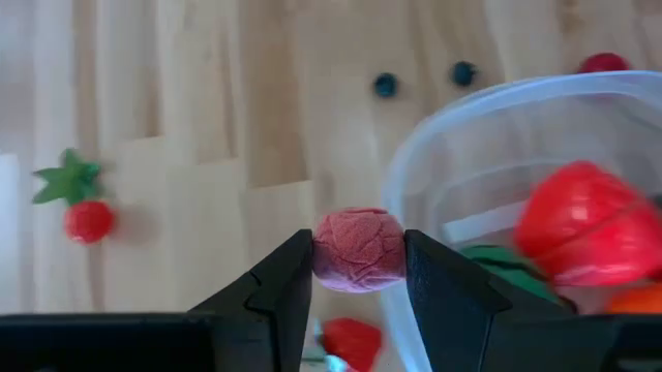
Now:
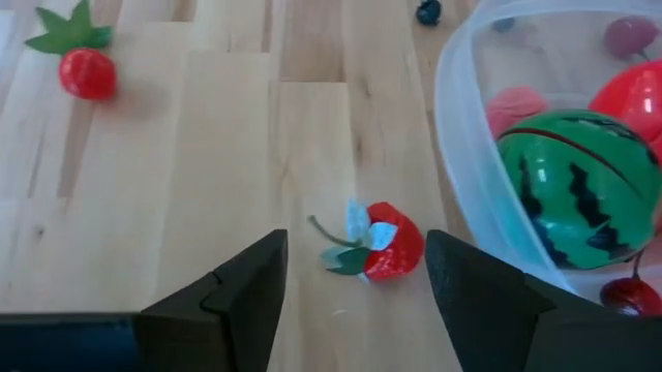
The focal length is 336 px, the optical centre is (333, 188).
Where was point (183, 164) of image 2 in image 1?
[184, 283]
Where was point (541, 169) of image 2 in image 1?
hidden
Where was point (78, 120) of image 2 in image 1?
[93, 253]
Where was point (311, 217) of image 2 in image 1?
hidden
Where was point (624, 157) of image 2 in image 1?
hidden
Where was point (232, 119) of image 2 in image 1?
[215, 234]
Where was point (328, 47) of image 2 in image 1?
[290, 140]
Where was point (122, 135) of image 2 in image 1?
[131, 263]
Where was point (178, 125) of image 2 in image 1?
[173, 246]
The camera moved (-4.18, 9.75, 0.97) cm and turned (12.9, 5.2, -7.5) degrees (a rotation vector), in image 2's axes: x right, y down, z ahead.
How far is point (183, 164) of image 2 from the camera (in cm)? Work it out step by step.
In image 1: (184, 283)
Lens distortion: small
Without the rotation = (184, 283) rotated by (-12.9, -5.2, 7.5) degrees = (111, 353)
Shift in y = 353 − 164 = 189 px
Pixels from centre = 353 − 188 = 165 px
Depth = (focal length × move down − pixels from centre × move ahead) ÷ shift = (336 × 9.75 − 165 × 0.97) ÷ 189 = (3276 − 160.05) ÷ 189 = 3115.95 ÷ 189 = 16.5 cm
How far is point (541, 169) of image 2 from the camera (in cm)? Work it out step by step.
In image 1: hidden, so can't triangulate
Depth by eye ≈ 11.5 cm
